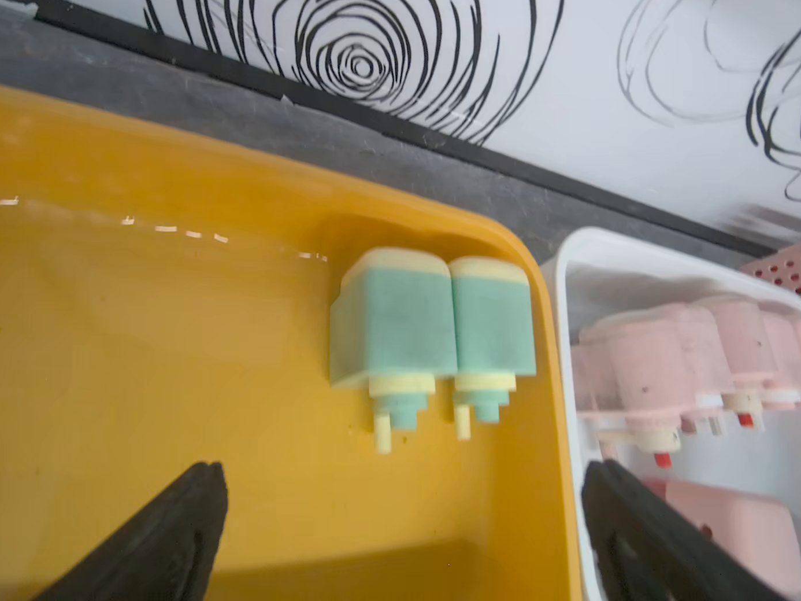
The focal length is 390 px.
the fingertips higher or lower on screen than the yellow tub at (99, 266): lower
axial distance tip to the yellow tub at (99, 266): 12.9cm
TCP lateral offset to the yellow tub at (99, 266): left by 16.8cm
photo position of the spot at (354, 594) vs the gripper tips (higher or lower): lower
